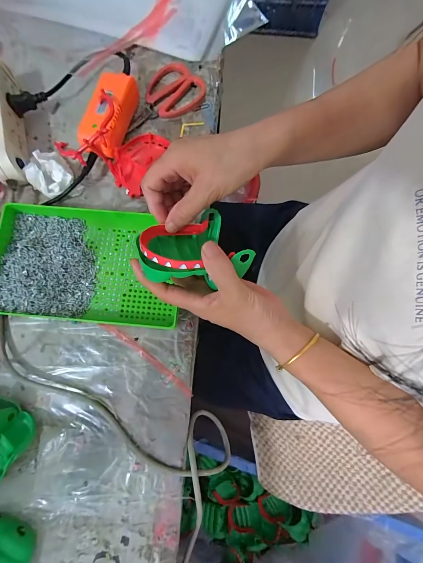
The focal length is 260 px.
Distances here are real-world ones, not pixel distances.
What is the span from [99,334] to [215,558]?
83.0 centimetres

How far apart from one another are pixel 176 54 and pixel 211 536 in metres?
1.165

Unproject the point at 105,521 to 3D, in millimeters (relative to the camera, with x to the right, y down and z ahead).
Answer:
(-125, 283, 283)

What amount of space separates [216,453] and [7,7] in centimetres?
91.4

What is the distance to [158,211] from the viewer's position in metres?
0.270

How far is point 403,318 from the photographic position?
0.177 m

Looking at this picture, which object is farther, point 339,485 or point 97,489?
point 339,485

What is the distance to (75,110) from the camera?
0.435m

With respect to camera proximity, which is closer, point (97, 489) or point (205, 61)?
point (97, 489)

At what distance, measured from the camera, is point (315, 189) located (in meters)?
0.493

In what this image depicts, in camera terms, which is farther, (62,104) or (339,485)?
(339,485)

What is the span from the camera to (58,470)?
0.293 m

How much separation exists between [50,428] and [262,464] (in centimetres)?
43.7

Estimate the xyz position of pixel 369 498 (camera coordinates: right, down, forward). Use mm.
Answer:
(307, 427, 491)

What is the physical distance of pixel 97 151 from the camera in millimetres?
377

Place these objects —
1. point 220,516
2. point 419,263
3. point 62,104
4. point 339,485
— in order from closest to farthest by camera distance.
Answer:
point 419,263, point 62,104, point 339,485, point 220,516

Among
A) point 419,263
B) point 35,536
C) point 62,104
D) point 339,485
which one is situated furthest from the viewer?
point 339,485

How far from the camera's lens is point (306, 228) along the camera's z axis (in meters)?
0.359

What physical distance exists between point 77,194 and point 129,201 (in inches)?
3.05

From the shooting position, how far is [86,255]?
0.352m

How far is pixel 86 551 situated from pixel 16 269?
34.9 centimetres

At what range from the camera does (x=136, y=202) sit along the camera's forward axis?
1.281 feet

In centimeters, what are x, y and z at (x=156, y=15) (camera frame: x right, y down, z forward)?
(-9.2, -42.8, 46.0)
